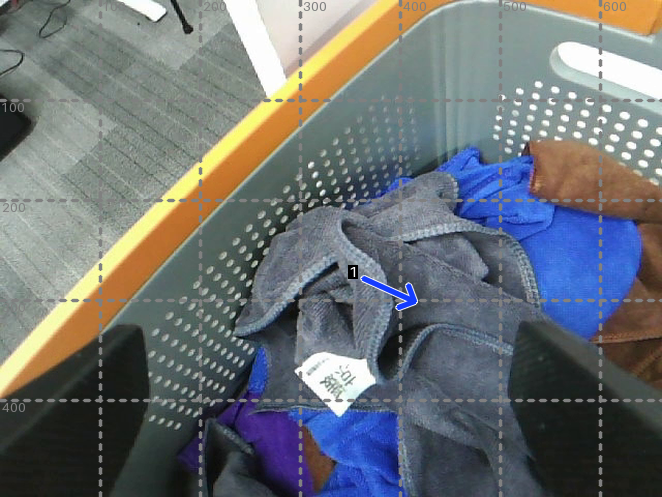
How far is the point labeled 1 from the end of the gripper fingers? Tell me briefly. I'd put it at 13.9 cm.
